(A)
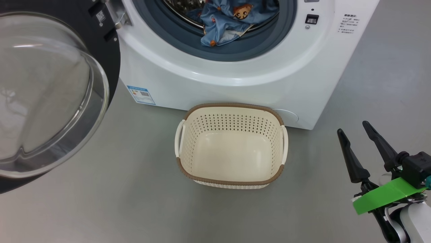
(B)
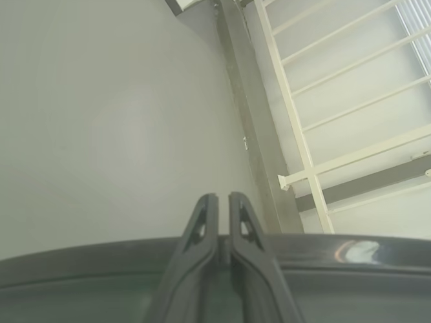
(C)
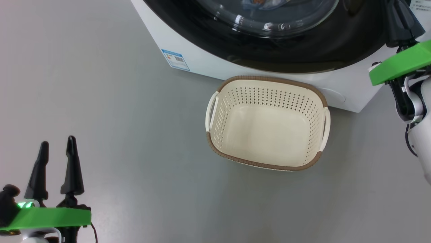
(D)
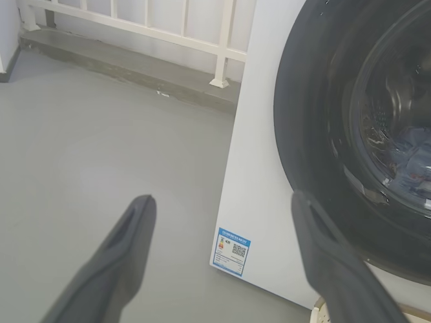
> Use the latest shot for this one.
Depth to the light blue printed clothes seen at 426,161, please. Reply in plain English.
The camera is 0.46 m from the light blue printed clothes seen at 426,161.
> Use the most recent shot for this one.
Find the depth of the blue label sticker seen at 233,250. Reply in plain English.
The camera is 0.61 m from the blue label sticker seen at 233,250.
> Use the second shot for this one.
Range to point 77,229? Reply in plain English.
It's 0.67 m away.
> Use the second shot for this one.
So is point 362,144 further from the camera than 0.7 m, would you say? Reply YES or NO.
YES
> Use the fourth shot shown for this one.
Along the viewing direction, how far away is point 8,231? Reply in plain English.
0.70 m.
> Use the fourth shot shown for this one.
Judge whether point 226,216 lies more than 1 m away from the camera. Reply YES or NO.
NO
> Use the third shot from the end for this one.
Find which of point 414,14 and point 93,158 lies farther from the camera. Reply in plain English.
My answer is point 414,14.
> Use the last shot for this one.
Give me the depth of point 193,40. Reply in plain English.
Around 1.32 m.
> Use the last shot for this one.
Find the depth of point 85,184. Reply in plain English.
Depth: 0.87 m.
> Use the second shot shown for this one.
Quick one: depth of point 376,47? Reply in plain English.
It's roughly 1.23 m from the lens.
